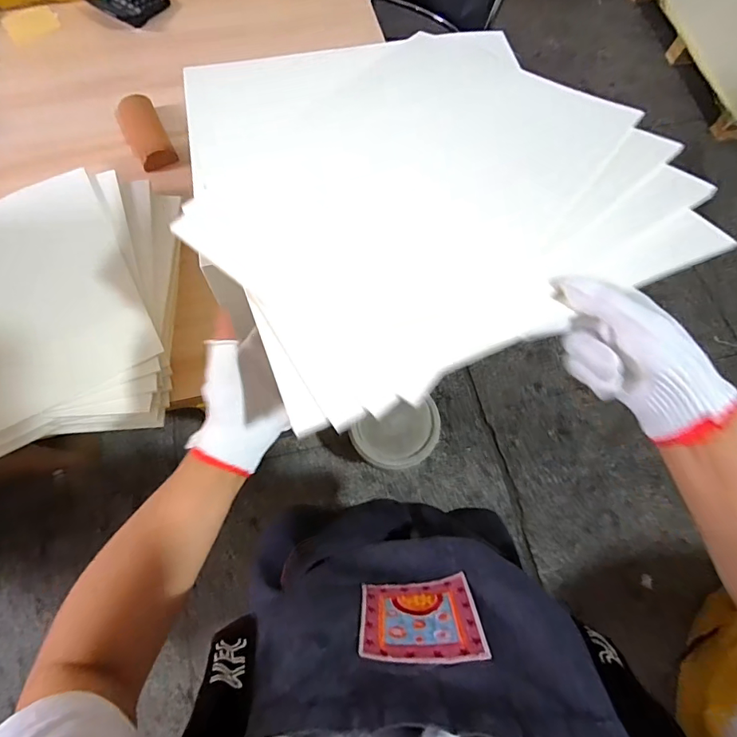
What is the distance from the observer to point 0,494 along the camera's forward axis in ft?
4.363

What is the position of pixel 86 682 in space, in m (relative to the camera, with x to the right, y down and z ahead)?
(-0.198, 0.218, 0.325)

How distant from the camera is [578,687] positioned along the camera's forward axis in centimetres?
26.2

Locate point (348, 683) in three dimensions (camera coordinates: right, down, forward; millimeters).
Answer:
(-11, 177, 266)

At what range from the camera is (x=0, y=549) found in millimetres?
1339

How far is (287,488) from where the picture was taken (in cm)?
147.0

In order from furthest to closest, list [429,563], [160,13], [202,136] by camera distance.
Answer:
[160,13] → [202,136] → [429,563]

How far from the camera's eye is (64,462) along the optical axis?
4.619 feet

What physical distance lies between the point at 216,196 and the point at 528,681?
1.438 feet

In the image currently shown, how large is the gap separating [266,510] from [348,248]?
3.961ft

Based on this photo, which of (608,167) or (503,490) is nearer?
(608,167)

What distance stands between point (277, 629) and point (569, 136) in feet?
1.609

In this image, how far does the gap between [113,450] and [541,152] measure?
1.540 metres

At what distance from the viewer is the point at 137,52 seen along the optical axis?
911 millimetres

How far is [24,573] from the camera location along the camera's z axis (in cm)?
136.9

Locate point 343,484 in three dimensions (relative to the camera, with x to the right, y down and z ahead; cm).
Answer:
(-8.2, 37.2, 148.5)

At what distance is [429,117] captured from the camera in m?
0.461

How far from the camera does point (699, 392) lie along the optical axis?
315 mm

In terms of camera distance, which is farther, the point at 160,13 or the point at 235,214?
the point at 160,13

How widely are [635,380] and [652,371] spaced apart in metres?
0.020

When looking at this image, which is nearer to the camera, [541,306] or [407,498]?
[541,306]

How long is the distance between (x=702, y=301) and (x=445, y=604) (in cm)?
181.9

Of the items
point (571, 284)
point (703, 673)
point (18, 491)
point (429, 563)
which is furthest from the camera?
point (18, 491)
